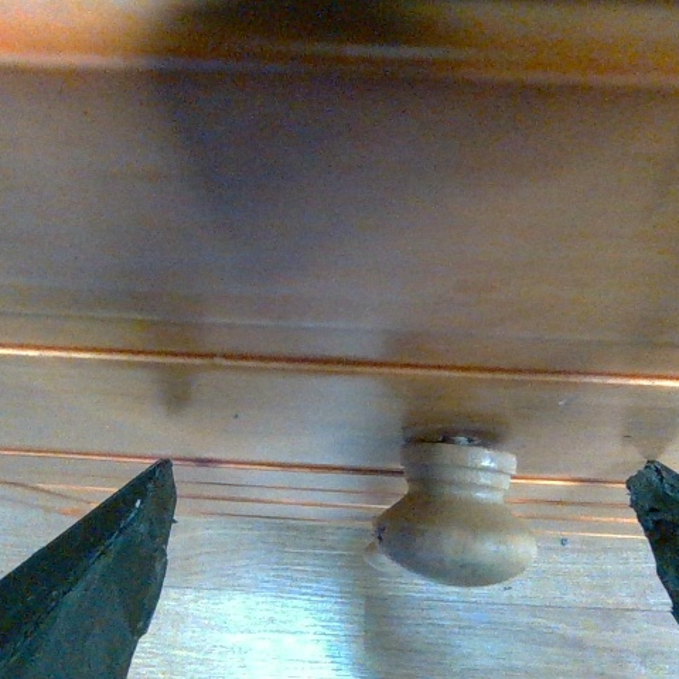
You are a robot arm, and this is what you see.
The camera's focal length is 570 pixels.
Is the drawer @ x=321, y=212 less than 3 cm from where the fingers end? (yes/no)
no
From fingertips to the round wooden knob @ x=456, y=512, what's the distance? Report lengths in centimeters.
2 cm
